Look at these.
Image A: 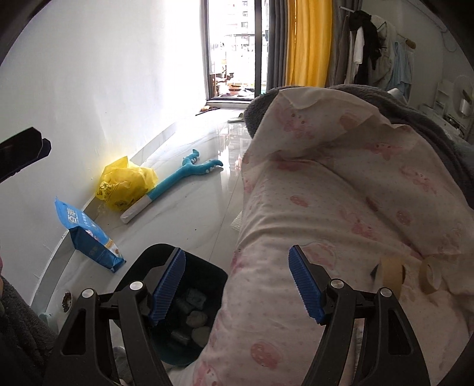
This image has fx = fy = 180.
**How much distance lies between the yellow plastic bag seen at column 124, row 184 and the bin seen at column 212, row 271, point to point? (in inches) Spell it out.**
twenty-seven inches

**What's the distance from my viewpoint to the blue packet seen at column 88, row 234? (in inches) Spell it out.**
eighteen inches

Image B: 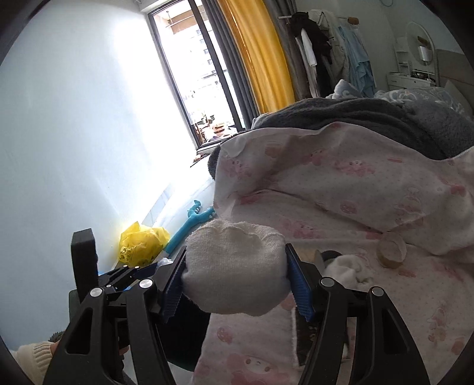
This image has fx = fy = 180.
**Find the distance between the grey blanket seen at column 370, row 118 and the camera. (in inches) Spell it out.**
ten inches

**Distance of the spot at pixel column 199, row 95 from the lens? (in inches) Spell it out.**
eighty-eight inches

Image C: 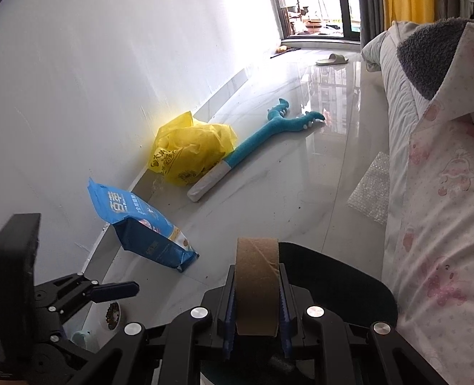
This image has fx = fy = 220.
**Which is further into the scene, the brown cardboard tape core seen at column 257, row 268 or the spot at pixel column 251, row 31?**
the spot at pixel column 251, row 31

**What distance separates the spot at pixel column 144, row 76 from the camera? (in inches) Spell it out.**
twenty-nine inches

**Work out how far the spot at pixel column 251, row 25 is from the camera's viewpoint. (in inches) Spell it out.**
fifty inches

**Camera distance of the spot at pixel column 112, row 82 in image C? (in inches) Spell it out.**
twenty-five inches

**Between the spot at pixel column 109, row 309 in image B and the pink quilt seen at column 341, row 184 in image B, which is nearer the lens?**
the spot at pixel column 109, row 309 in image B

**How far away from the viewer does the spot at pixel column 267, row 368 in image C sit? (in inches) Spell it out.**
fifteen inches

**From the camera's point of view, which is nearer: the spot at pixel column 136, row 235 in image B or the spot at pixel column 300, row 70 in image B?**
the spot at pixel column 136, row 235 in image B

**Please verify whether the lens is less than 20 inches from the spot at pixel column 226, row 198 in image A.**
no

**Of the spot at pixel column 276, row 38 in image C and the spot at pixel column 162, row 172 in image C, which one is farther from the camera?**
the spot at pixel column 276, row 38 in image C

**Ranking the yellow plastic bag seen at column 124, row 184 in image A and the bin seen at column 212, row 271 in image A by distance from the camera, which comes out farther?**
the yellow plastic bag

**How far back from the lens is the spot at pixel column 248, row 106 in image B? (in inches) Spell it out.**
sixty-seven inches

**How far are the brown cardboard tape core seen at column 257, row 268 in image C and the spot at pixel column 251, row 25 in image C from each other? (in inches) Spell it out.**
sixty-eight inches

